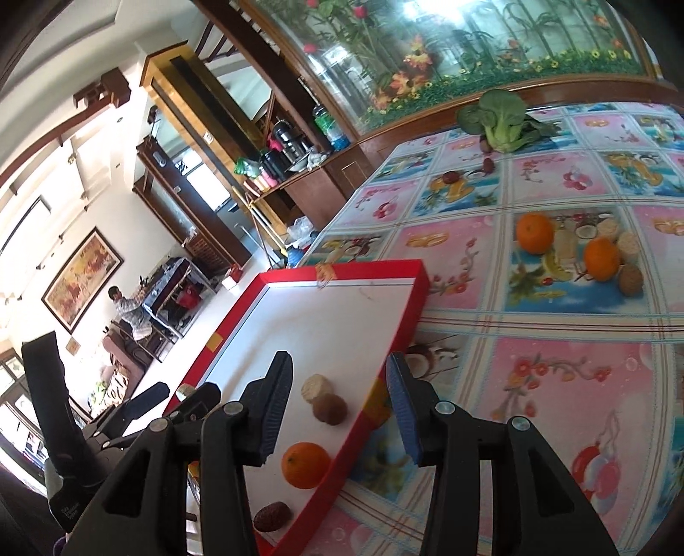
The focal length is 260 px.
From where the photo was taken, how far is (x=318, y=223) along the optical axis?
6.057 feet

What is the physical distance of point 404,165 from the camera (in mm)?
496

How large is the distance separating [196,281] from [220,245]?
877 millimetres

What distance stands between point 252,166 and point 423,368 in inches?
78.78

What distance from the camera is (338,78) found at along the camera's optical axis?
44.13 inches

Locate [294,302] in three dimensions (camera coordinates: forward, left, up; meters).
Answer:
(0.329, 0.055, -0.016)

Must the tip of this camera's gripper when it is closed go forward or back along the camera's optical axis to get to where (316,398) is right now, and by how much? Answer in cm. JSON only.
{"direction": "forward", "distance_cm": 5.7}

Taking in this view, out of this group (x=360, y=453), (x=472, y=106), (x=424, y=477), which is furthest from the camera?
(x=472, y=106)

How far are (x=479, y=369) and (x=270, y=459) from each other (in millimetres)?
173

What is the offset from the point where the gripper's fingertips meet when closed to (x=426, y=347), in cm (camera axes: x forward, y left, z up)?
(6.0, -6.5, -0.8)

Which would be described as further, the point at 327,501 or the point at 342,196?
the point at 342,196

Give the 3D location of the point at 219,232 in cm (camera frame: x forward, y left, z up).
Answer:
(344.7, 171.0, 82.2)

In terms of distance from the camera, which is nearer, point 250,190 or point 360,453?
point 360,453

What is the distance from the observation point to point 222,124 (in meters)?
1.71

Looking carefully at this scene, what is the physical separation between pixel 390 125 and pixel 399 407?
1432 millimetres

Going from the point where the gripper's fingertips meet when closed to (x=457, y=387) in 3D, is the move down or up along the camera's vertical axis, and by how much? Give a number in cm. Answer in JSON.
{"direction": "down", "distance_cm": 2.8}

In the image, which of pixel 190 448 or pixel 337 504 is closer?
pixel 190 448

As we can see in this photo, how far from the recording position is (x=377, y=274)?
0.26m

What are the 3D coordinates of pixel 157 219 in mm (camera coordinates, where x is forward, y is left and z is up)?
(4076, 3507, 1354)

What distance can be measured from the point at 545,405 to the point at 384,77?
1.46m

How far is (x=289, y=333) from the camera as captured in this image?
0.29 metres

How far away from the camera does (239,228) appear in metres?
4.52

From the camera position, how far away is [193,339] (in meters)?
2.84

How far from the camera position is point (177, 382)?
2.28 meters

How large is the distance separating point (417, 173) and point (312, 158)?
1175 mm

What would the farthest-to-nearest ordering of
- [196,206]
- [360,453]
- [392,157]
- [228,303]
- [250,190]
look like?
[196,206] → [228,303] → [250,190] → [392,157] → [360,453]

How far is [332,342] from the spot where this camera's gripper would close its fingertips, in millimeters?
116
